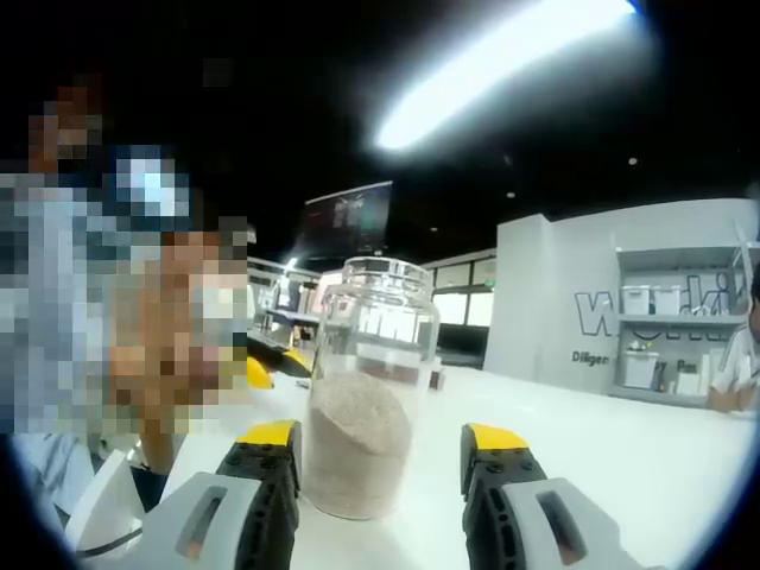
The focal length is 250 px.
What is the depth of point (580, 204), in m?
2.05
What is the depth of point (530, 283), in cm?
251.1
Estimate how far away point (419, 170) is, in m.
2.53
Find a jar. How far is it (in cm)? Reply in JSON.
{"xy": [378, 327], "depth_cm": 12.2}
